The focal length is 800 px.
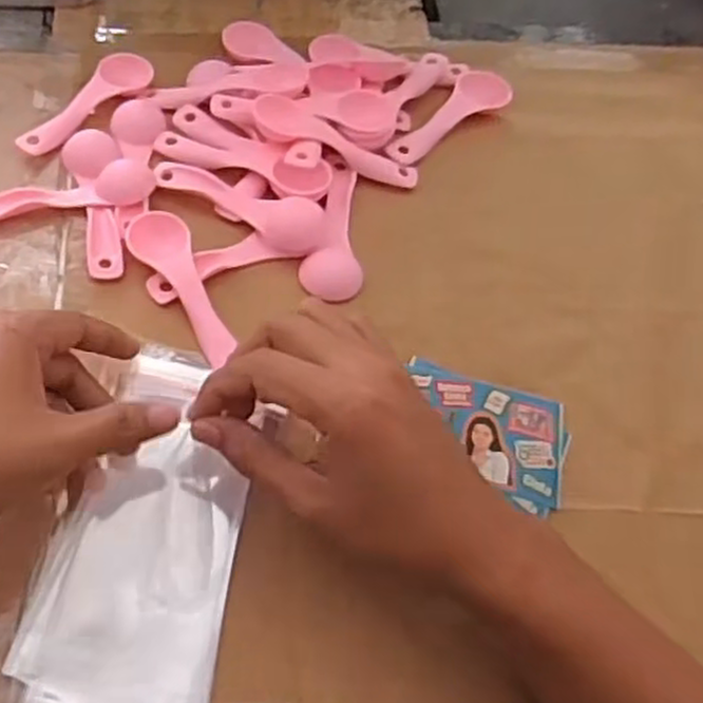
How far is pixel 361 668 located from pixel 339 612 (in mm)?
26

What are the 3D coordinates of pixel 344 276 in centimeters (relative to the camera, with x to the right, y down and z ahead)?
(-0.7, -4.4, 47.7)

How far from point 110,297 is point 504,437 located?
22.5 centimetres

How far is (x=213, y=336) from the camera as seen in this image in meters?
0.434

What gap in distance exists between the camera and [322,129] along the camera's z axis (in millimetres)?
506

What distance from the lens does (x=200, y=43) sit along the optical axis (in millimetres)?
560

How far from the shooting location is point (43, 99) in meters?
0.501

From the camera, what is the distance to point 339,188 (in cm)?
50.2

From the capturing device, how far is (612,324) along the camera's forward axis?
0.504 metres

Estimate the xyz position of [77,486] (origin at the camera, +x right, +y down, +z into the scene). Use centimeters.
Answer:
(-13.7, 6.7, 38.3)

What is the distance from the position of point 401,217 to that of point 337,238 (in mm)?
58

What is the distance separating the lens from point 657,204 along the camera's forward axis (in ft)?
1.806

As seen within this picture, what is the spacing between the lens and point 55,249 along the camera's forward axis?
1.457 ft

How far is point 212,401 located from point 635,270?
28.5cm

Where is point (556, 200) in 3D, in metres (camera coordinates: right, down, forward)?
(0.121, -0.094, 0.540)

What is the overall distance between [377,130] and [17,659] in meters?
0.372

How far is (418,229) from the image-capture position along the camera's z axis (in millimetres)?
527

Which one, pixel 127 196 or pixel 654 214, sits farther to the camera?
pixel 654 214

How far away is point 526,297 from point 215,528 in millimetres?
234
